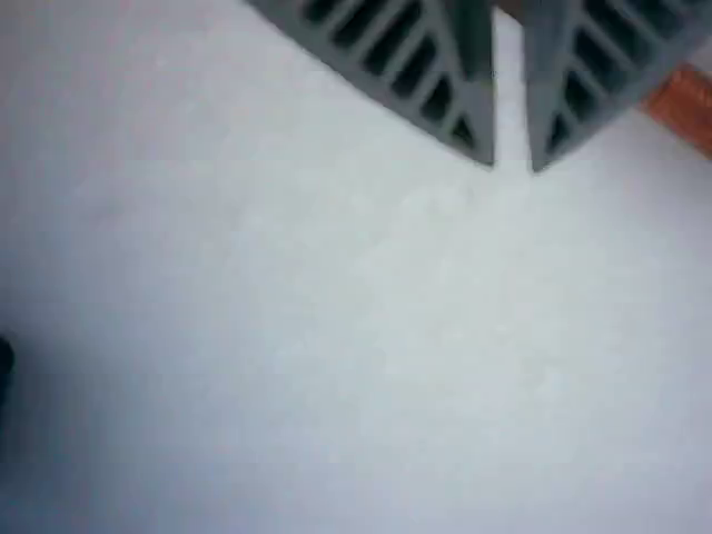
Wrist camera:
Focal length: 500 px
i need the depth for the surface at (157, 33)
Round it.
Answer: Approx. 21 centimeters.
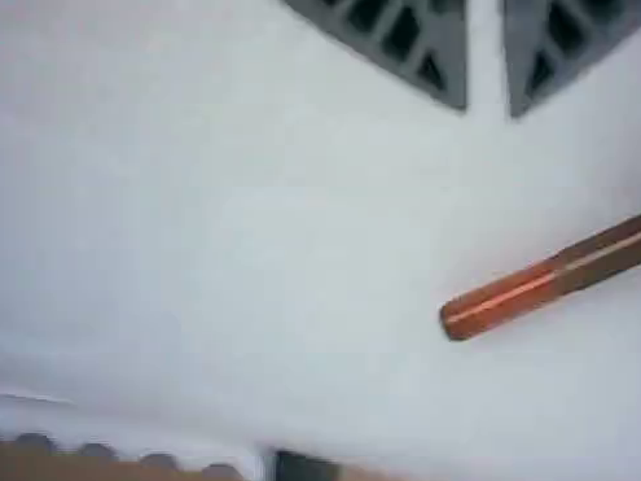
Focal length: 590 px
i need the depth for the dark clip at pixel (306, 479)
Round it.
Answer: Approx. 24 centimeters.
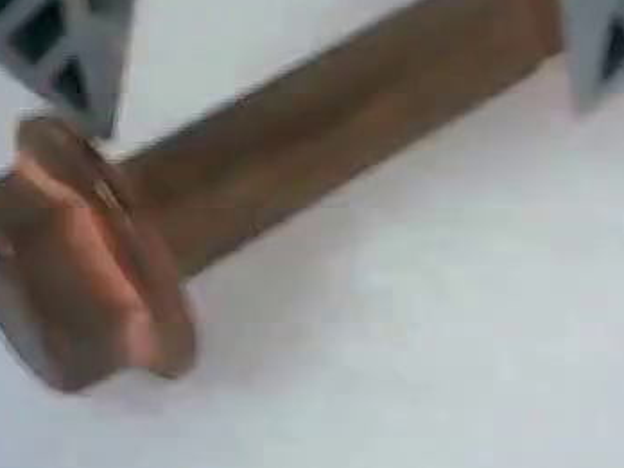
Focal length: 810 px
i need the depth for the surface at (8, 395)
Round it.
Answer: Approx. 16 centimeters.
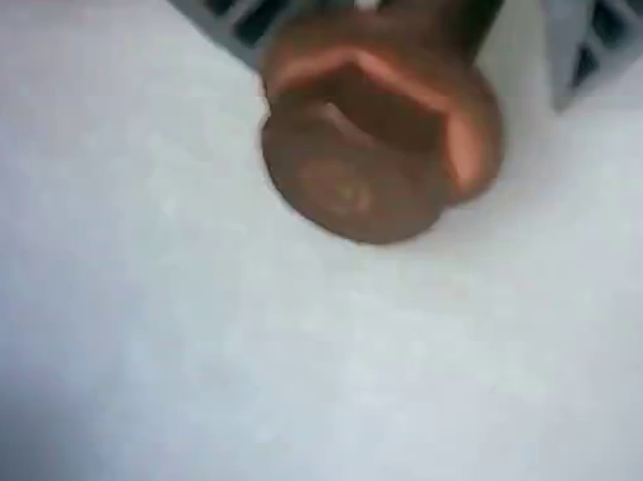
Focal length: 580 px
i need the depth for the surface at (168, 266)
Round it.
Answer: Approx. 12 centimeters.
